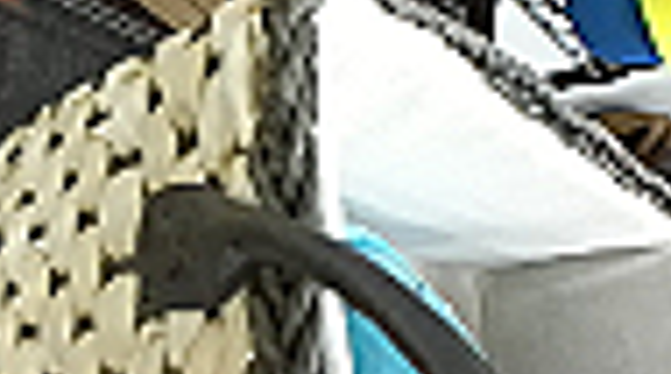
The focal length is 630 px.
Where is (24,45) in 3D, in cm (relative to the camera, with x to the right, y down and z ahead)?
(-40.2, -18.2, 84.0)

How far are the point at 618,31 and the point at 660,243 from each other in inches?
9.65

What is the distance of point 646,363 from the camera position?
41.0 centimetres

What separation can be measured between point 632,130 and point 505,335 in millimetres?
1412

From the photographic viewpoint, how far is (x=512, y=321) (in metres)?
0.46

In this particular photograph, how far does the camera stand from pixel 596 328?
0.43 meters

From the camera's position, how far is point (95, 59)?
3.009ft

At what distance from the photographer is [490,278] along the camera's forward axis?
46.9cm

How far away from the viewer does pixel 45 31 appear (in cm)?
86.5

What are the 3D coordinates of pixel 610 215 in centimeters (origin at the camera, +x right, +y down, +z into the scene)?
(17.0, 1.8, 38.5)

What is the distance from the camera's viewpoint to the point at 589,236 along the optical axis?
16.27 inches

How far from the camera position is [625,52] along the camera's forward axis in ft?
1.95

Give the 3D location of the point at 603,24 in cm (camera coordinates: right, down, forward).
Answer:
(24.8, -15.0, 58.6)

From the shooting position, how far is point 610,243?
423 millimetres
